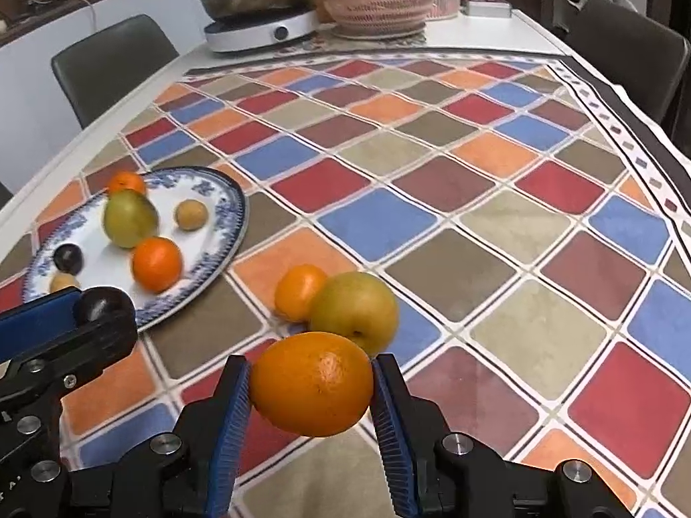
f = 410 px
The green pear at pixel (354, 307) stays put; if you carried the plate at pixel (209, 246) there, would you move it right or left across the image?
right
Relative to the plate at pixel (209, 246), which way is the small orange at pixel (313, 382) in the photo: right or left?
right
to bring the plate at pixel (209, 246) to the small orange at pixel (313, 382), closer to camera or farther from camera?
closer
Would getting the small orange at pixel (313, 382) to the green pear involve moving it closer to the camera or farther from the camera?
farther
Does the small orange at pixel (313, 382) span less than 7 cm in width? Return a boolean.
true
As seen in the frame, should the plate at pixel (209, 246) be carried up or down to reach the small orange at pixel (313, 382)?
down
